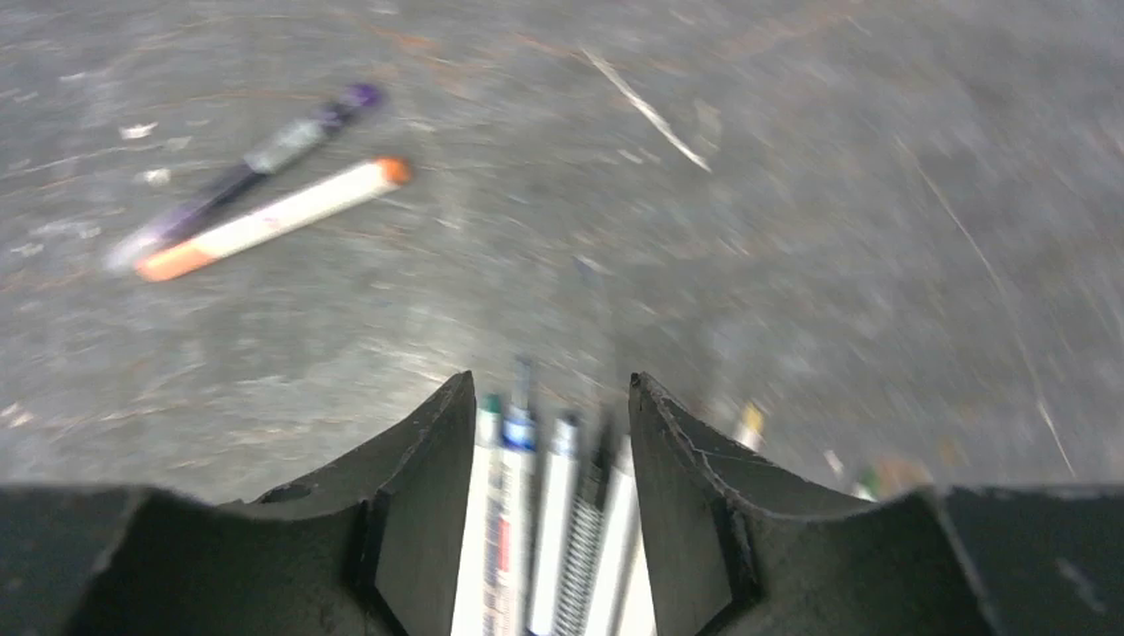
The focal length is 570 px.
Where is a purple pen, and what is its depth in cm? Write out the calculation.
Position in the image: (317, 126)
Edges: (115, 268), (373, 86)
Size in pixels = √((373 - 115)² + (268 - 86)²) = 316 px
Physical size ≈ 14.5 cm
Distance from the camera = focal length × physical size / size in pixels = 570 × 14.5 / 316 = 26.2 cm
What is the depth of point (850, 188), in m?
0.213
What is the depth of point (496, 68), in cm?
23.7
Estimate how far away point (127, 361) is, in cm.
25.4
